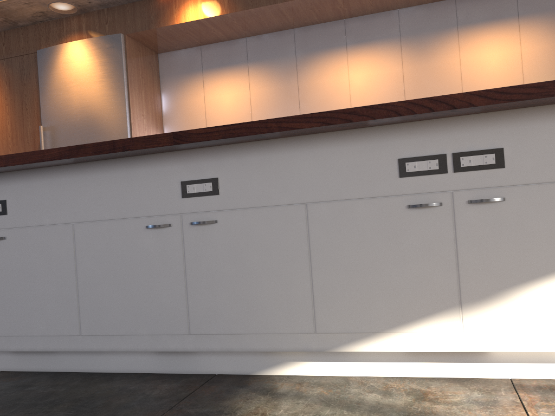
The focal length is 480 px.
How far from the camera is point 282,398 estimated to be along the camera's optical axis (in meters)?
1.62

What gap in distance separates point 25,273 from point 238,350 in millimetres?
1048

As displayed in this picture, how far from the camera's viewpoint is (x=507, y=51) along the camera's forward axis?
4046mm

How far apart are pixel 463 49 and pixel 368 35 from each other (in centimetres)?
84

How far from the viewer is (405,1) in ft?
13.6

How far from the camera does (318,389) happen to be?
168 cm

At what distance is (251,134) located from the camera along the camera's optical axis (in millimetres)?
1708

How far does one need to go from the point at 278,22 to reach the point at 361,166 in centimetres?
314

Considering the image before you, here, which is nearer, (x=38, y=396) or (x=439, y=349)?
(x=439, y=349)

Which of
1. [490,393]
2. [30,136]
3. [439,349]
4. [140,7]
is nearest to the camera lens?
[490,393]

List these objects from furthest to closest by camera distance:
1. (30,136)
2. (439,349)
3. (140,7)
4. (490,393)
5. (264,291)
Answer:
(30,136) → (140,7) → (264,291) → (439,349) → (490,393)

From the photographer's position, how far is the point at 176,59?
4872mm

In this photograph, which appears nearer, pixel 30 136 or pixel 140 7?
pixel 140 7

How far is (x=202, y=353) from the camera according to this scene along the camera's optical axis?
196 centimetres

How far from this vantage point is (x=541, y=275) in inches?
61.8

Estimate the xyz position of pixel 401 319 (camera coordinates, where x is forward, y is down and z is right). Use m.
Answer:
(1.69, 0.36, 0.37)

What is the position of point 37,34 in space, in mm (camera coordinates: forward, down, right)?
(4667, -1786, -2532)

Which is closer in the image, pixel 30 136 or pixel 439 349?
pixel 439 349

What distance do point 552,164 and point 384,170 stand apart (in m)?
0.54

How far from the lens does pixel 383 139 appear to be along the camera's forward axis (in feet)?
5.58

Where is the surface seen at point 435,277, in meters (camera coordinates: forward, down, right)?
(1.66, 0.20, 0.48)

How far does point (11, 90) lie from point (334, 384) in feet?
15.2

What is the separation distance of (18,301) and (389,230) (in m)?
1.66
